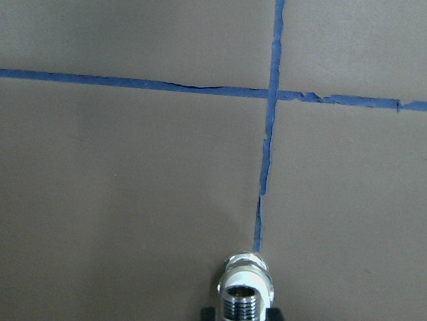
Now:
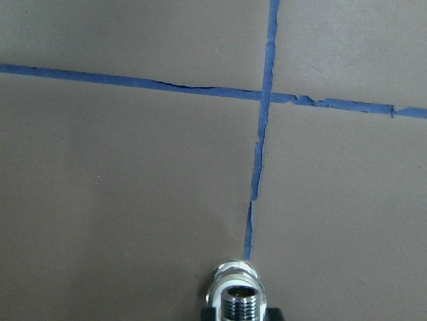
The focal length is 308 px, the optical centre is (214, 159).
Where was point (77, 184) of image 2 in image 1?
[96, 182]
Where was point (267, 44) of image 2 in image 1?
[273, 43]
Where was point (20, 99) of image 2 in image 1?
[40, 104]
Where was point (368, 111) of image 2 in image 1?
[374, 106]
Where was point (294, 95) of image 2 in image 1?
[300, 93]
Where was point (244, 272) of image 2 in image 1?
[253, 264]
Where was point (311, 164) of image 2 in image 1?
[317, 159]
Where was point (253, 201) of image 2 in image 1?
[262, 196]
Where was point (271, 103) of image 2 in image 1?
[278, 100]
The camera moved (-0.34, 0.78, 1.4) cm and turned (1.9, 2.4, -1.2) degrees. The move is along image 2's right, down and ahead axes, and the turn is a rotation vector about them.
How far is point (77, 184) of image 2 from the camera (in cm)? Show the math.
Same point in image 1: (96, 182)
Lens distortion: small
Without the rotation = (96, 182) rotated by (-1.9, -2.4, 1.2) degrees = (80, 190)
Disparity in y = 190 − 184 = 6 px, too small to triangulate
Depth ≈ 31.0 cm
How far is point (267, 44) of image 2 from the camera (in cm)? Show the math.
Same point in image 1: (273, 43)
Lens distortion: small
Without the rotation = (273, 43) rotated by (-1.9, -2.4, 1.2) degrees = (261, 56)
Disparity in y = 56 − 44 = 12 px
Pixels from centre = 56 − 159 = -103 px
Depth = (focal length × move down − pixels from centre × move ahead) ÷ disparity = (308 × 0.78 − (-103) × 1.4) ÷ 12 = (240.24 − (-144.2)) ÷ 12 = 384.44 ÷ 12 = 32.0 cm
